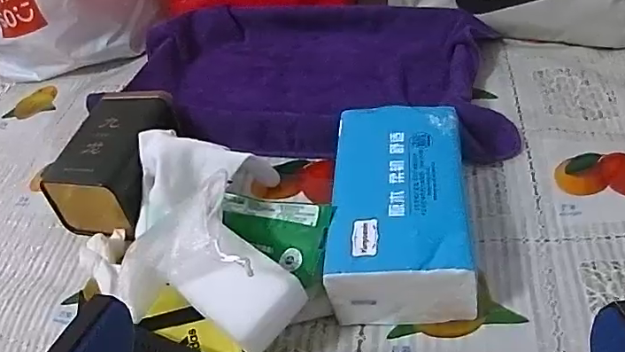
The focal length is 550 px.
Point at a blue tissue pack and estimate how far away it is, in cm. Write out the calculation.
Location: (402, 208)
Opposite edges: (332, 217), (470, 215)
Apparent span = sqrt((470 - 332)^2 + (217 - 215)^2) = 138 px
Actual span: about 8.4 cm
Depth = focal length * actual span / apparent span = 550 * 8.4 / 138 = 33.5 cm
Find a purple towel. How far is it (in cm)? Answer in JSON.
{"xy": [314, 74], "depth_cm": 55.5}
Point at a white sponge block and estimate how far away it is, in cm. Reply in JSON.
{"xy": [243, 297], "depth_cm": 28.8}
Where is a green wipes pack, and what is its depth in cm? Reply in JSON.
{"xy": [282, 233], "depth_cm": 34.7}
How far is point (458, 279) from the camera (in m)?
0.30
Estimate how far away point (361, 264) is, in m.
0.30
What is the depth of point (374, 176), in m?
0.35
